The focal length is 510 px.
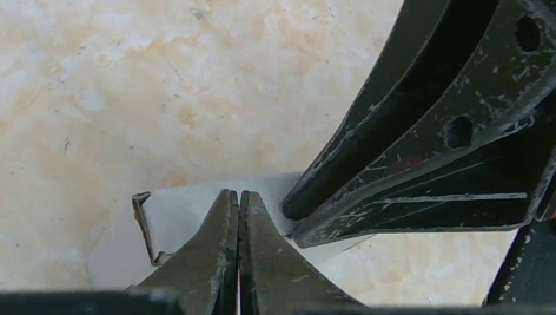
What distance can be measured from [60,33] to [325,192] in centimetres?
19.1

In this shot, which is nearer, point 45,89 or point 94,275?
point 94,275

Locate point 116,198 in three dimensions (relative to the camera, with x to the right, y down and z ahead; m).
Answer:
(-0.082, 0.021, 0.251)

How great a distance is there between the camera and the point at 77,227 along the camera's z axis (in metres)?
0.236

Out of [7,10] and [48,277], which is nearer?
[48,277]

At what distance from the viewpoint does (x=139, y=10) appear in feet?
1.046

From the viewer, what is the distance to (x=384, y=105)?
0.160 meters

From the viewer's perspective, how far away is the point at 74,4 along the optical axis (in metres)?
0.297

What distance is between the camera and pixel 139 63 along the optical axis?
0.299 meters

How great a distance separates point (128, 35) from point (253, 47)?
0.290 feet

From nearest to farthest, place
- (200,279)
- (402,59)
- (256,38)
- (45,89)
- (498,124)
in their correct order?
1. (200,279)
2. (498,124)
3. (402,59)
4. (45,89)
5. (256,38)

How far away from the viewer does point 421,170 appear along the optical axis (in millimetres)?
146

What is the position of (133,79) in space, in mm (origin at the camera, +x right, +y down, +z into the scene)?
(-85, -46, 291)

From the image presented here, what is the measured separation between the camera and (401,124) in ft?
0.553

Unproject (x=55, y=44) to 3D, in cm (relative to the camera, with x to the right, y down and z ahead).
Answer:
(-12.6, -6.4, 27.7)

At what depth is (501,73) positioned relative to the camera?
12.0 cm

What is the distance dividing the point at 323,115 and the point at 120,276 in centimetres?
17.8

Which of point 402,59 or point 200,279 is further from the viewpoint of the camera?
point 402,59

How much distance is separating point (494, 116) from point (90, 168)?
195mm

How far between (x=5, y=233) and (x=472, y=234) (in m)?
0.295

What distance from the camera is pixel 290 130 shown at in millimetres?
331

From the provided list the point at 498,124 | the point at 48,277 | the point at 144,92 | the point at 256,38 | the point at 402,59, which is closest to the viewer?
the point at 498,124

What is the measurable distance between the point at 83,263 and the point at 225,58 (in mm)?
165
